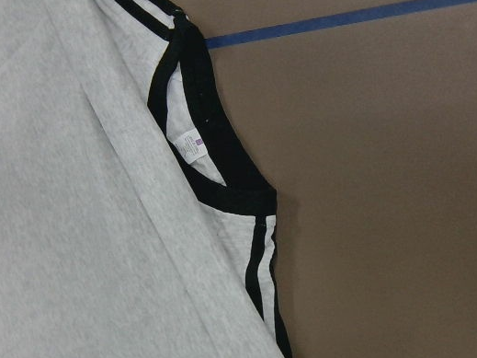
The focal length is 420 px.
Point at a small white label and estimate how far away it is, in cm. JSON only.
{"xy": [190, 145], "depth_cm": 35.8}
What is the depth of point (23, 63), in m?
0.411
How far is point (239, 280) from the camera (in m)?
0.336
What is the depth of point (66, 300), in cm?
37.6
